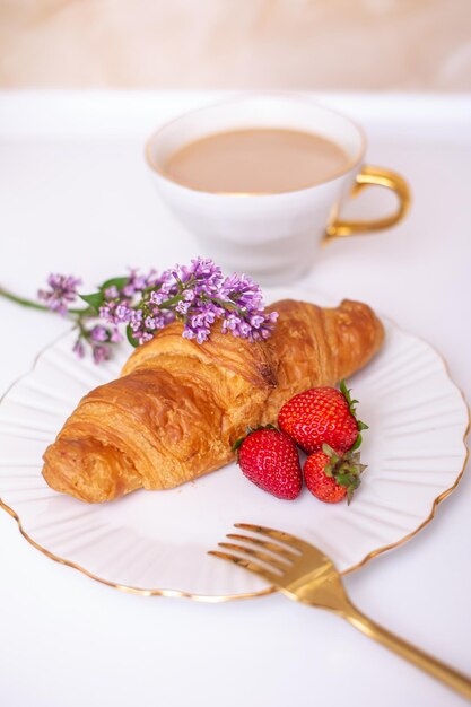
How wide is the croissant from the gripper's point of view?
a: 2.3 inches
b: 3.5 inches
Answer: a
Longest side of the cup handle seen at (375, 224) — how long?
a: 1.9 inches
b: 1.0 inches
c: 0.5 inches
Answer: a
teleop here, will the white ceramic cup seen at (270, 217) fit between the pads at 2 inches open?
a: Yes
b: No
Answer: b
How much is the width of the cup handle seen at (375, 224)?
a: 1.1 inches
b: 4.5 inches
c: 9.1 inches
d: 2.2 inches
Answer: a
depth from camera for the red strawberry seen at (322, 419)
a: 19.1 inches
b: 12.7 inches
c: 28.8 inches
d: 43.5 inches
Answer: a
